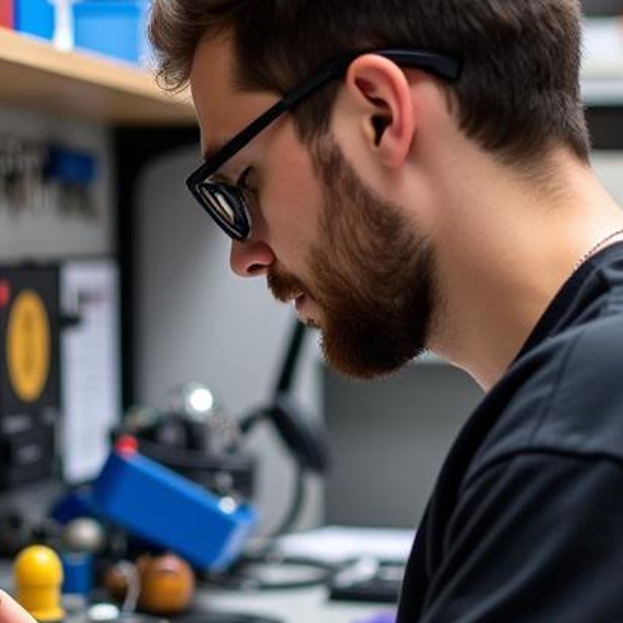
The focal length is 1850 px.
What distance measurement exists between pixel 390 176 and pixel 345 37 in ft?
0.33

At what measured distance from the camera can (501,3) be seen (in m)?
1.29

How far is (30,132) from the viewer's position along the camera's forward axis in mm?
2820

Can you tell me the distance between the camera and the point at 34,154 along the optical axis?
2800mm

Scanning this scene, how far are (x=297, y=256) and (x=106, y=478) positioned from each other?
1.17 metres

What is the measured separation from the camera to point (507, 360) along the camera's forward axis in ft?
4.25

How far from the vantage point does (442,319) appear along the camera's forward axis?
4.29 ft

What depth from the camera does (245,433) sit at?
9.80 ft

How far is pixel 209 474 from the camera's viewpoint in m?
2.63

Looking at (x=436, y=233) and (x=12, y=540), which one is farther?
(x=12, y=540)

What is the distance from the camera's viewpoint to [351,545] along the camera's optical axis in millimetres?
3044

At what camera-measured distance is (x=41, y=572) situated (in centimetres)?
210

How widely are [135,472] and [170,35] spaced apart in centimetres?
113

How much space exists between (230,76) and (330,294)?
17 centimetres

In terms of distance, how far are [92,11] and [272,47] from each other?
4.08ft

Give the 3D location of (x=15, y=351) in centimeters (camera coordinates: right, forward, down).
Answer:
(-42, 263, 6)

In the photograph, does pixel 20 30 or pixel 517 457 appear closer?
pixel 517 457

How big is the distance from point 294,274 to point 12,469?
1.28 m

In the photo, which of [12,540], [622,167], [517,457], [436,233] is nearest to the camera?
[517,457]

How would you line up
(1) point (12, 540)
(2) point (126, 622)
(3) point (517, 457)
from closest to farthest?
(3) point (517, 457), (2) point (126, 622), (1) point (12, 540)

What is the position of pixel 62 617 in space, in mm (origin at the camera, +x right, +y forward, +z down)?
(-288, 2113, 355)

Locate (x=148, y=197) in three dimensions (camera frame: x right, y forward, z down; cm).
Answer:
(-29, 333, -20)
